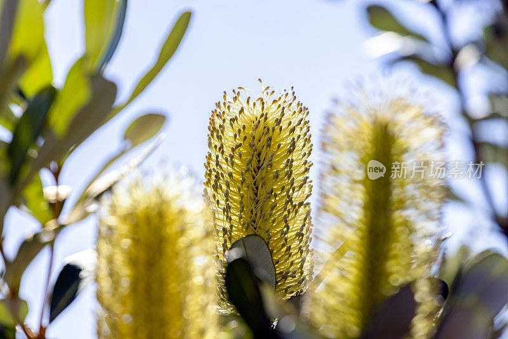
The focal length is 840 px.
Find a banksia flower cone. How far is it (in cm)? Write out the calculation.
Pixel: (263, 179)
Edge pixels: (242, 88), (282, 298)
Size in the image = √((282 - 242)² + (298 - 88)²) = 214 px
Physical size ≈ 12.0 cm
Distance from the camera = focal length × physical size / size in the image = 840 × 12.0 / 214 = 47.1 cm
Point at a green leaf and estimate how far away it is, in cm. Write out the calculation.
Pixel: (161, 58)
Edge pixels: (108, 119), (189, 11)
Size in the image = √((189 - 108)² + (119 - 11)²) = 135 px
Physical size ≈ 7.0 cm
Distance from the camera = focal length × physical size / size in the image = 840 × 7.0 / 135 = 43.6 cm
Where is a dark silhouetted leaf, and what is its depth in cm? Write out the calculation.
Pixel: (28, 129)
Edge pixels: (9, 178), (50, 87)
Size in the image = √((50 - 9)² + (178 - 87)²) = 100 px
Physical size ≈ 4.8 cm
Distance from the camera = focal length × physical size / size in the image = 840 × 4.8 / 100 = 40.3 cm
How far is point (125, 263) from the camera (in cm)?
33.0
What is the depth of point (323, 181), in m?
0.35
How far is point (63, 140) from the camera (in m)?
0.41
